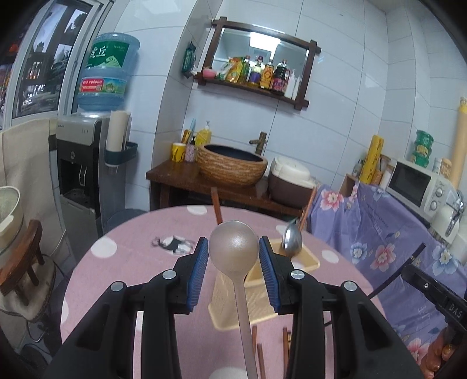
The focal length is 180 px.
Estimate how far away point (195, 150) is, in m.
1.060
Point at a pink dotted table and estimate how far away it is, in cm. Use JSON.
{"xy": [131, 262], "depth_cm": 32.1}
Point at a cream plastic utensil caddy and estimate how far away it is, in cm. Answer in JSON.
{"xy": [257, 303], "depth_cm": 22.2}
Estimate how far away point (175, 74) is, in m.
0.730
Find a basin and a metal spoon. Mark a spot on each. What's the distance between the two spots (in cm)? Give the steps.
Basin: at (233, 166), depth: about 80.1 cm
Metal spoon: at (233, 248), depth: about 11.9 cm
Difference across the image: about 16.9 cm
Depth difference = 80.1 - 11.9 = 68.2 cm
Straight-line distance = sqrt(difference across the image^2 + depth difference^2) = sqrt(16.9^2 + 68.2^2) = 70.3 cm
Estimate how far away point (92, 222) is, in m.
0.655
